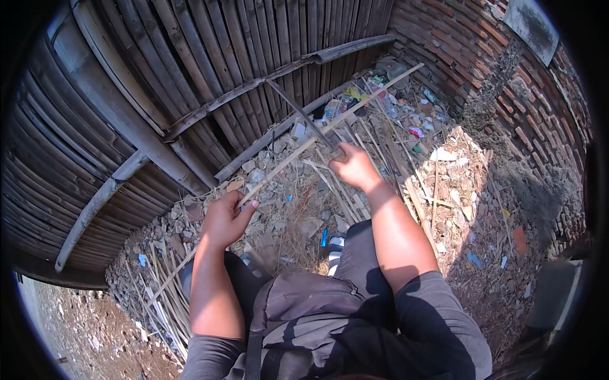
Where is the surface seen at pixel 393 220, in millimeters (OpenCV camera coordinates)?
(174, 64, 338)

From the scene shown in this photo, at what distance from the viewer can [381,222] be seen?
356 mm

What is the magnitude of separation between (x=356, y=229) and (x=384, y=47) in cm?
127.0

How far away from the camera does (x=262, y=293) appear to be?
333mm

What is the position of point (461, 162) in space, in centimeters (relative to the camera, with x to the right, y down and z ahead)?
(93.6, -14.8, 85.5)

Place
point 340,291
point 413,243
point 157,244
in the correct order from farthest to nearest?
point 157,244 > point 340,291 > point 413,243

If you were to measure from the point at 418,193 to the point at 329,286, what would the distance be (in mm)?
683

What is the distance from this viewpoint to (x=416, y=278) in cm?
27.9

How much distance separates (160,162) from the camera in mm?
515

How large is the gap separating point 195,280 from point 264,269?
441 mm

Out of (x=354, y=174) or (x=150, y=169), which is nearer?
(x=354, y=174)

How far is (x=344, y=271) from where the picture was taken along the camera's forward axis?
0.424m

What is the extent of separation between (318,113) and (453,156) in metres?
0.840

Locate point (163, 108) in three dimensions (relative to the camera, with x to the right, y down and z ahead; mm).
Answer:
(-430, -244, 456)

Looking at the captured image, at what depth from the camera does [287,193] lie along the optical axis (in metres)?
0.844

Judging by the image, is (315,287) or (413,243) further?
(315,287)

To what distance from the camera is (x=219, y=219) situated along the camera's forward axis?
0.335 meters

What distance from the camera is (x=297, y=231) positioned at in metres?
0.773

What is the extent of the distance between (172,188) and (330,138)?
0.765 metres

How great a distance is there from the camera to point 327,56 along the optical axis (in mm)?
693

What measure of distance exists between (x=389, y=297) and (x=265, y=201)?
61.1 cm

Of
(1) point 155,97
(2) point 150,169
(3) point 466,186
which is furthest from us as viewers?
(3) point 466,186

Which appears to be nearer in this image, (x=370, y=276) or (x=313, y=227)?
(x=370, y=276)
